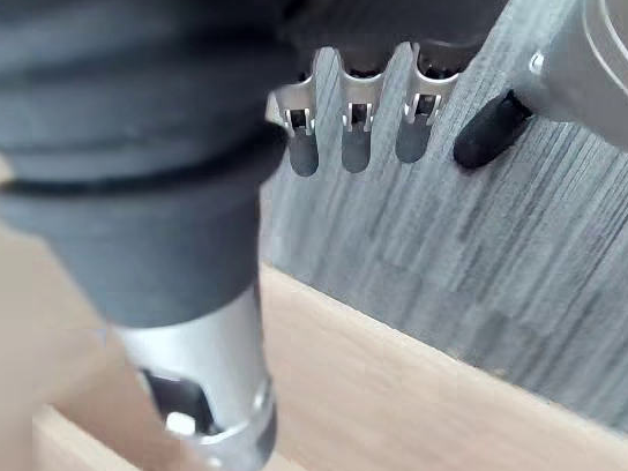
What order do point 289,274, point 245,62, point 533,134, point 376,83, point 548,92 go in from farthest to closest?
point 289,274 > point 533,134 > point 548,92 > point 376,83 > point 245,62

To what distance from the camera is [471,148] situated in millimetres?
538

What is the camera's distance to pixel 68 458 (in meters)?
0.300

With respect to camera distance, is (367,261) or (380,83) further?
(367,261)

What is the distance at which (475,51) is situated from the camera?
10.6 centimetres

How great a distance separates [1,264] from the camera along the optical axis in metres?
0.269

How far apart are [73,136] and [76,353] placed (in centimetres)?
38.0

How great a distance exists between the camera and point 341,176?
2.088 feet

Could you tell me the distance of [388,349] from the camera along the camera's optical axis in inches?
23.48

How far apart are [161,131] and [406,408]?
65.3 cm

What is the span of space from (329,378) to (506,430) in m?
0.297

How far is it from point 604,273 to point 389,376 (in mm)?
367

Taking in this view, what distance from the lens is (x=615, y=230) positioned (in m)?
0.503

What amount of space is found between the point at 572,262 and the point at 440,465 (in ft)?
1.311

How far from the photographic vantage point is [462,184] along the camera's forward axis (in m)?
0.568

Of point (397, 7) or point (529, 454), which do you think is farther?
point (529, 454)

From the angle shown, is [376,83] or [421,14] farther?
[376,83]

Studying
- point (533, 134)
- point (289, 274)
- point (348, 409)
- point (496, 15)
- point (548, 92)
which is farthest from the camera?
point (289, 274)

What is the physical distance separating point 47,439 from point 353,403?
0.462m

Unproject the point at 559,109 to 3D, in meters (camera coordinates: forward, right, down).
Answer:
(0.394, 0.273, -0.141)

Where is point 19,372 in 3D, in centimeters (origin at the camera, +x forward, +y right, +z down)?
(29.5, -25.1, 11.7)

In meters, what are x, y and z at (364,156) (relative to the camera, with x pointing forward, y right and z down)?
(0.174, 0.024, -0.039)

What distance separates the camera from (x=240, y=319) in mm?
66
